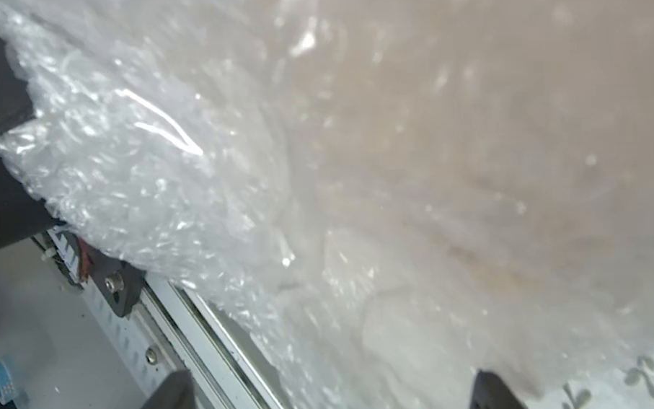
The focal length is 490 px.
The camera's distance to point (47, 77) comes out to 0.11 m.
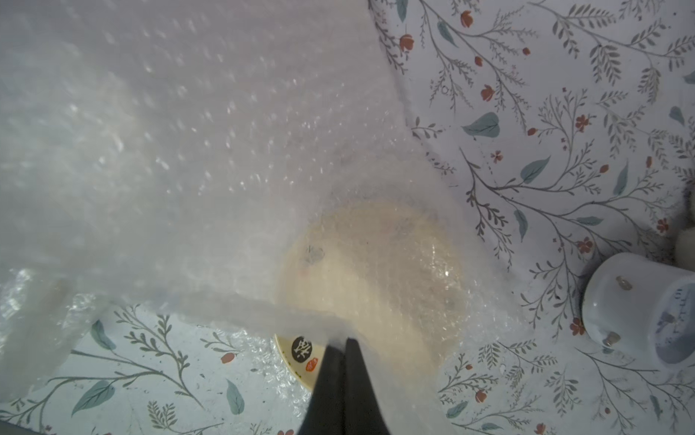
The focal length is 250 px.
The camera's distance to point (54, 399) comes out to 0.18 m.
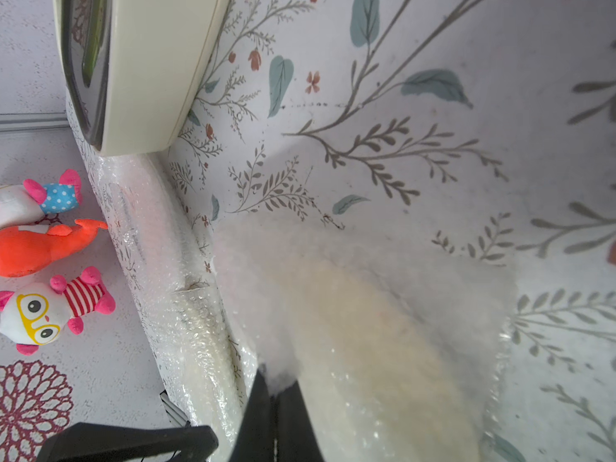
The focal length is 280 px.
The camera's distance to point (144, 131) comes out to 0.22 m.
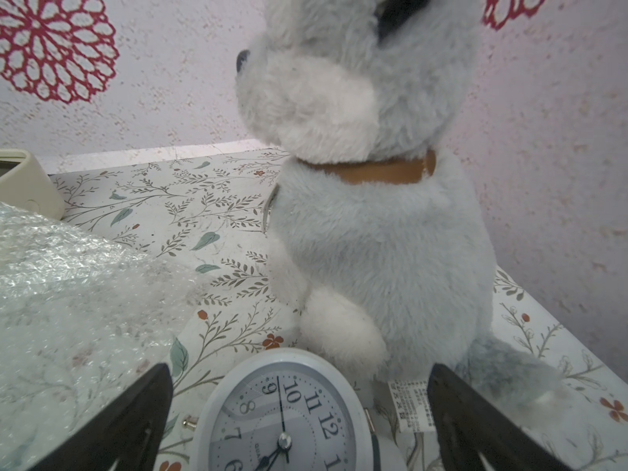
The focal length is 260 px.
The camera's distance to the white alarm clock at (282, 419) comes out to 0.13 m.
